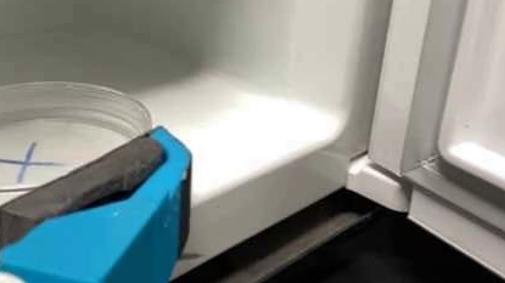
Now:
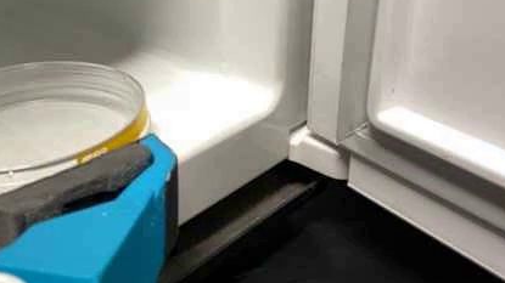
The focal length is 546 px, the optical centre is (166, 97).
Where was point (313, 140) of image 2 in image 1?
[373, 170]
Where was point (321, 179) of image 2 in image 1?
[379, 209]
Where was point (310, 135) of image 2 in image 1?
[371, 165]
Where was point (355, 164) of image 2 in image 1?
[418, 197]
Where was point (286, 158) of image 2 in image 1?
[343, 187]
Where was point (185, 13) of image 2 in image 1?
[252, 38]
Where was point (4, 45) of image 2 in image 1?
[66, 57]
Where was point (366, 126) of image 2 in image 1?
[435, 160]
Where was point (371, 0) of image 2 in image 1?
[451, 35]
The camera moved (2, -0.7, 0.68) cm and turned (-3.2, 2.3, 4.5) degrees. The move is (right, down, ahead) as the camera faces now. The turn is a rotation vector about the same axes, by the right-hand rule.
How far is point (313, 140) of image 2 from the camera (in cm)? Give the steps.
Match in image 1: (373, 170)
Lens distortion: small
Without the rotation = (373, 170) rotated by (3.2, -2.3, -4.5) degrees = (351, 123)
Disparity in x = 351 − 313 = 38 px
Pixels from centre = 351 − 166 = 185 px
Depth = (focal length × move right − pixels from centre × move ahead) ÷ disparity = (546 × 2 − 185 × 0.68) ÷ 38 = (1092 − 125.8) ÷ 38 = 966.2 ÷ 38 = 25.4 cm
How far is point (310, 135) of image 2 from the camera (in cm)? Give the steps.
Match in image 1: (371, 165)
Lens distortion: small
Without the rotation = (371, 165) rotated by (3.2, -2.3, -4.5) degrees = (349, 118)
Disparity in x = 349 − 310 = 39 px
Pixels from centre = 349 − 166 = 183 px
Depth = (focal length × move right − pixels from centre × move ahead) ÷ disparity = (546 × 2 − 183 × 0.68) ÷ 39 = (1092 − 124.44) ÷ 39 = 967.56 ÷ 39 = 24.8 cm
